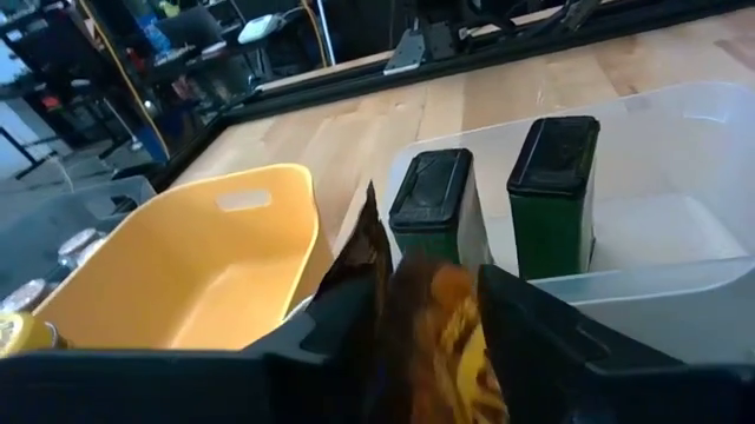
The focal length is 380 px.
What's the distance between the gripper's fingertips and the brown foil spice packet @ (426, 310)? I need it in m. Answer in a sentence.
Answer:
Right now, the brown foil spice packet @ (426, 310) is 0.012 meters from the gripper tips.
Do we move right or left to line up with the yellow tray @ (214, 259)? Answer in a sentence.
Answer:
The lateral correction needed for the yellow tray @ (214, 259) is to the left.
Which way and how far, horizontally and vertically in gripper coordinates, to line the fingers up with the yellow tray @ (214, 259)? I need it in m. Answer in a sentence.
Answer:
To line the gripper up with the yellow tray @ (214, 259) in its own frame, it should move 0.143 meters left and 0.080 meters down.
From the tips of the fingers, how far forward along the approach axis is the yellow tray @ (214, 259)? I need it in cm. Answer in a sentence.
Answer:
The fingertips would draw level with the yellow tray @ (214, 259) after a forward move of 17.4 centimeters.
